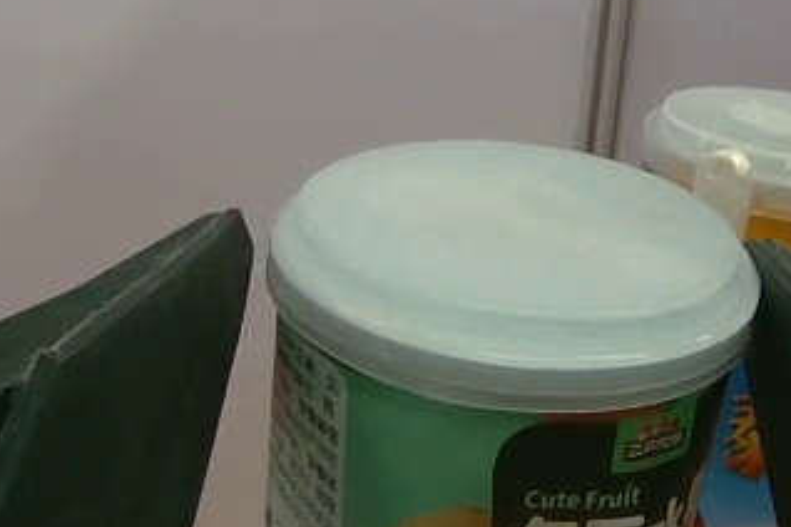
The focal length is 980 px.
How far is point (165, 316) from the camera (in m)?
0.116
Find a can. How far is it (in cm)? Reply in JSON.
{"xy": [513, 319], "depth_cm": 11.1}
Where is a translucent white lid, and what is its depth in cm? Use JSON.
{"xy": [468, 269], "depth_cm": 12.0}
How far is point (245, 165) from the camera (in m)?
0.558
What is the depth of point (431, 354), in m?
0.108
